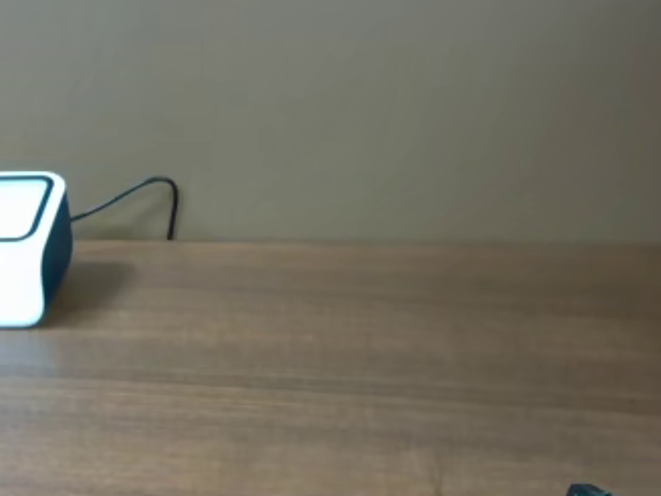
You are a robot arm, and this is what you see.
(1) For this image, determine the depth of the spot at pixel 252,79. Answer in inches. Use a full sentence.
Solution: Seen from the camera, the spot at pixel 252,79 lies at a depth of 22.5in.
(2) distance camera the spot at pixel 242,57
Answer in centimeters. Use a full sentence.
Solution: The z-distance from the camera to the spot at pixel 242,57 is 56.3cm.
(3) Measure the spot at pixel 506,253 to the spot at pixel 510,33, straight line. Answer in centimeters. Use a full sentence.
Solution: The Euclidean distance from the spot at pixel 506,253 to the spot at pixel 510,33 measures 18.8cm.
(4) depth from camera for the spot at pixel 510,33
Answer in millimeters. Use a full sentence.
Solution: In camera coordinates, the spot at pixel 510,33 has a depth of 562mm.
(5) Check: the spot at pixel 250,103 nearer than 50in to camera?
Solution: Yes
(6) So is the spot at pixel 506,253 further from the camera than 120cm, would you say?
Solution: No
